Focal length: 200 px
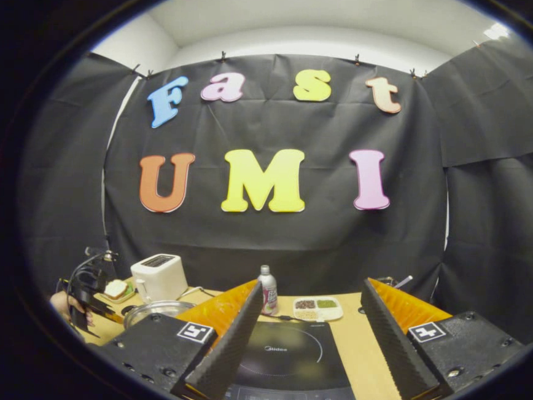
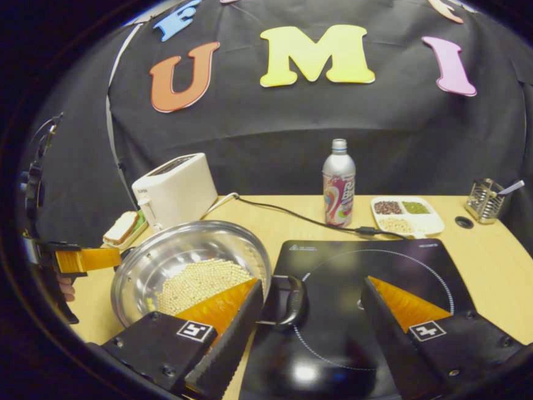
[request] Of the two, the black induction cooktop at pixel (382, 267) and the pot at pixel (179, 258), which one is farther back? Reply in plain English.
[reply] Comparing the black induction cooktop at pixel (382, 267) with the pot at pixel (179, 258), the object at greater depth is the pot.
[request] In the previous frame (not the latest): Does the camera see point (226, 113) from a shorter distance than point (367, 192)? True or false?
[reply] false
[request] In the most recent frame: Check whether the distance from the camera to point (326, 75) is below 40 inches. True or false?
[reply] true
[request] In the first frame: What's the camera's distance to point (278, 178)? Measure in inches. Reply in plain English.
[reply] The range from the camera to point (278, 178) is 33.4 inches.
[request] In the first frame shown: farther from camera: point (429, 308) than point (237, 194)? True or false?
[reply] false
